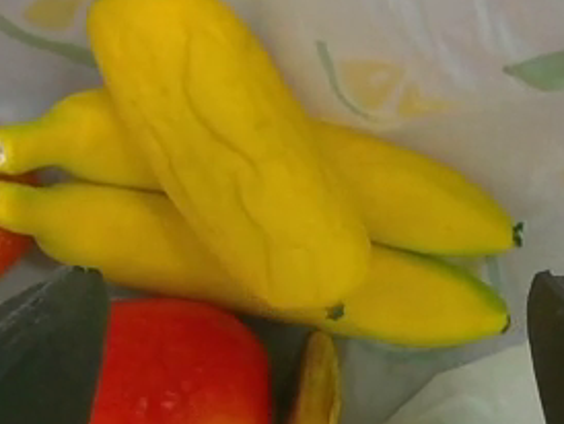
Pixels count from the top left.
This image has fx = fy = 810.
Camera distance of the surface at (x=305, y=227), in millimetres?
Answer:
about 211 mm
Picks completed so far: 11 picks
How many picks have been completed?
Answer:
11 picks have been completed.
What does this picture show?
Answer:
Several yellow fruits, probably artificial, lie near red round objects on a pale patterned surface, with dark gripper fingers at the edges.
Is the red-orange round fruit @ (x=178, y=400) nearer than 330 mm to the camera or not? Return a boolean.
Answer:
true
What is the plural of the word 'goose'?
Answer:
Geese
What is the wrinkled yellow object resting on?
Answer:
It is resting across two smooth yellow bananas.
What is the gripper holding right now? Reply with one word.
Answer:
Nothing
